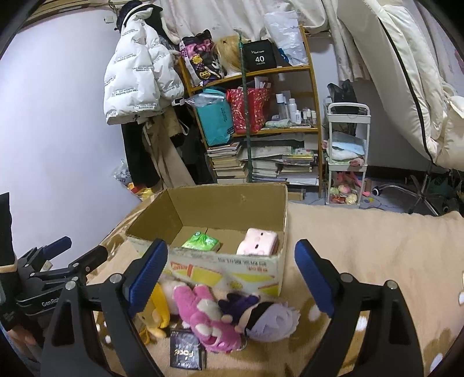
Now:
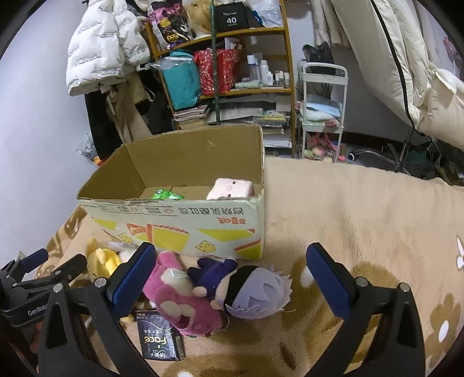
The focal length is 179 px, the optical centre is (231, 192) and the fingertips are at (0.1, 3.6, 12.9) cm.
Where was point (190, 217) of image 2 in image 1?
[225, 264]
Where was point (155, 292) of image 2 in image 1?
[191, 317]
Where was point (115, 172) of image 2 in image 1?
[158, 213]
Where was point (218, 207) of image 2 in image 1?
[248, 260]
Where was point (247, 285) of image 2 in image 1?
[264, 316]
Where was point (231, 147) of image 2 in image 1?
[261, 201]
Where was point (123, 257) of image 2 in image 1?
[164, 287]
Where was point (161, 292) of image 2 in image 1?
[196, 317]
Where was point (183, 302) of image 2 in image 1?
[213, 325]
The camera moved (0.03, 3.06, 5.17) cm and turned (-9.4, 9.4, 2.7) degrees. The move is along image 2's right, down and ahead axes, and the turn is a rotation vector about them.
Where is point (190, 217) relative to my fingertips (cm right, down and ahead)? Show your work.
In image 1: (225, 264)
Lens distortion: too large to triangulate
Depth by eye ≈ 16.0 cm
Right of the camera = (x − centre x) × depth / focal length = (190 − 231) × 16.0 / 179 = -3.7 cm
Down from the camera = (y − centre y) × depth / focal length = (217 − 192) × 16.0 / 179 = 2.2 cm
From the fingertips = (right, down, depth) − fingertips = (-3.7, 2.2, 16.0) − (0.1, 3.6, 12.9) = (-3.8, -1.4, 3.1) cm
Between the fingers? no
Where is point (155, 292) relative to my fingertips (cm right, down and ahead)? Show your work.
In image 1: (191, 317)
Lens distortion: too large to triangulate
Depth by eye ≈ 15.0 cm
Right of the camera ≈ -7.8 cm
Down from the camera ≈ 10.2 cm
From the fingertips = (right, down, depth) − fingertips = (-7.8, 10.2, 15.0) − (0.1, 3.6, 12.9) = (-7.9, 6.6, 2.1) cm
Between the fingers? no
